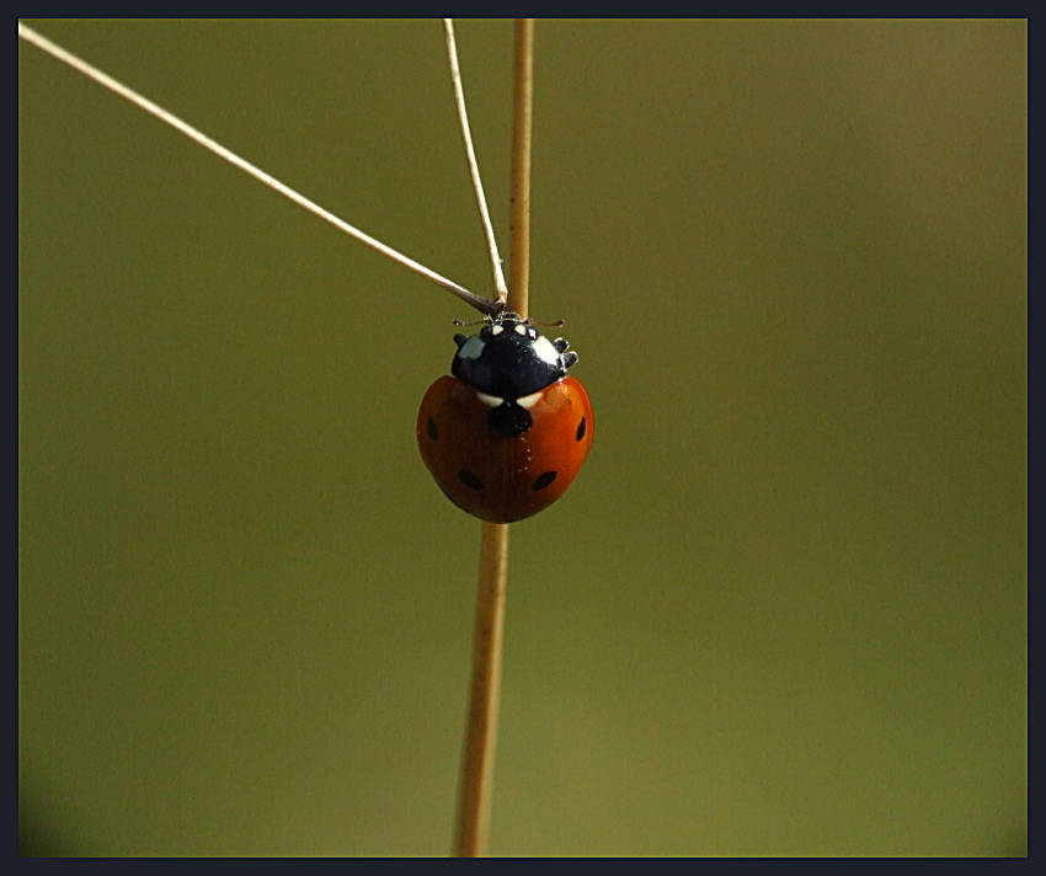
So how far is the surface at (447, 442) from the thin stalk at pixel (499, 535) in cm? 0.7 centimeters
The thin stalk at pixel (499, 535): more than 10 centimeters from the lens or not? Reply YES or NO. NO
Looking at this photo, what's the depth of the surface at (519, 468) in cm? 5.5 centimeters
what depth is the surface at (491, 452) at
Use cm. 5.5 centimeters
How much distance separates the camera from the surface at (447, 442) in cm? 5.6 centimeters
